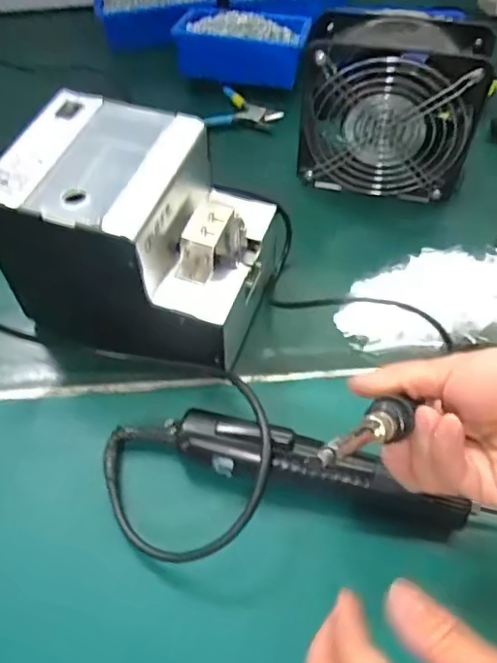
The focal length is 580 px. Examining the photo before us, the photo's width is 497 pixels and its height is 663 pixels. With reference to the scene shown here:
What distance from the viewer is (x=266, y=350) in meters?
0.481

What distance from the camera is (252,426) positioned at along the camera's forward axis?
15.61 inches

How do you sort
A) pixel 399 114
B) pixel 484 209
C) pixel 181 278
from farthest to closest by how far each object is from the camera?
pixel 484 209, pixel 399 114, pixel 181 278

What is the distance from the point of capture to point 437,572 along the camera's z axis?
0.380 m

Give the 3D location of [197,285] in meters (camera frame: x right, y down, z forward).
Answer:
(-0.037, -0.033, 0.420)

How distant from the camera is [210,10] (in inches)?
27.44

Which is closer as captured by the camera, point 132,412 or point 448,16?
point 132,412

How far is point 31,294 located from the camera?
45.7 cm

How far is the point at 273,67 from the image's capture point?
648 millimetres

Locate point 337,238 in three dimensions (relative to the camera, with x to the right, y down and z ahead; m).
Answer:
(0.086, -0.090, 0.569)

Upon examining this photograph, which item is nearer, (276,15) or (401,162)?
(401,162)

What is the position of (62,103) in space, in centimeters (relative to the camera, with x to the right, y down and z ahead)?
(-13.9, -17.0, 43.3)

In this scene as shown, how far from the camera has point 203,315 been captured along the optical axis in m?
0.403

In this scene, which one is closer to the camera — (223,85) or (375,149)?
(375,149)

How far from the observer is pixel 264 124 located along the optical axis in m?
0.654

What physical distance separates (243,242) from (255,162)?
214mm

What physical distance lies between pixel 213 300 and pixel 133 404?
0.114 meters

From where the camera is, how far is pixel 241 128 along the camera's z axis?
65.6 cm

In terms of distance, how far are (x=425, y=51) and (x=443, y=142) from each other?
8.6cm

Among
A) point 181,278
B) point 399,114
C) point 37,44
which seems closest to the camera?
point 181,278

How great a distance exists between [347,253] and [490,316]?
0.479 ft

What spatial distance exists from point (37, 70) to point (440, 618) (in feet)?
2.415

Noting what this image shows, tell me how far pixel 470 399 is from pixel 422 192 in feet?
1.125
